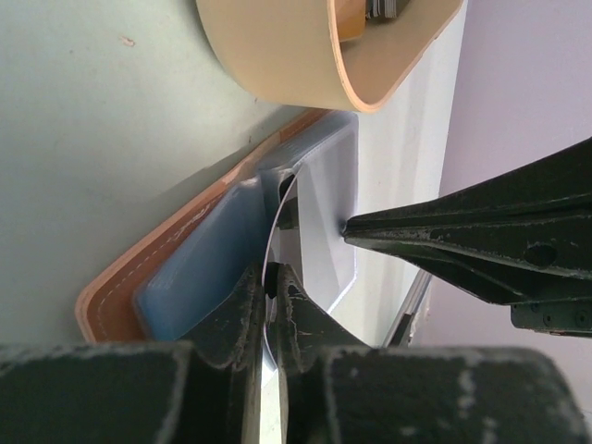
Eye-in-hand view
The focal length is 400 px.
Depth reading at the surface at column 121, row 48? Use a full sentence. Relative to the camera, the surface at column 121, row 48 sits at a depth of 4 inches.
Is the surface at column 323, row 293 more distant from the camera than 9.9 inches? No.
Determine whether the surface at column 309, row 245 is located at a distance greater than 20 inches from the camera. No.
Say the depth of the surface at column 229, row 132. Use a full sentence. By my estimate, the surface at column 229, row 132 is 5 inches from the camera.
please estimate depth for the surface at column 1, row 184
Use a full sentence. Seen from the camera, the surface at column 1, row 184 lies at a depth of 3 inches.
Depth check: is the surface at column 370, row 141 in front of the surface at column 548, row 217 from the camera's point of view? No.
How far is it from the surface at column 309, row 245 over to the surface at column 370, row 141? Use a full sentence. Going straight from the surface at column 309, row 245 to the surface at column 370, row 141 covers 5 inches.
